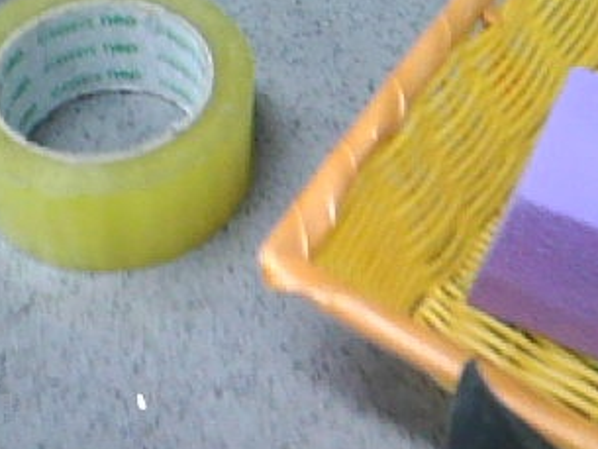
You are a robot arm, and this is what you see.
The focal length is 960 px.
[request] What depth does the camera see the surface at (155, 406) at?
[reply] Depth: 31.8 centimetres.
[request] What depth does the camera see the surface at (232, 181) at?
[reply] Depth: 35.2 centimetres.
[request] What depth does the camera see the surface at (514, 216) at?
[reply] Depth: 28.5 centimetres.
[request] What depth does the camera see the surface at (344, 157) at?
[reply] Depth: 29.1 centimetres.
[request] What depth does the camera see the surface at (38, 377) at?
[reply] Depth: 32.2 centimetres.
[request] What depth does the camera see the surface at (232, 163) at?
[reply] Depth: 34.4 centimetres.
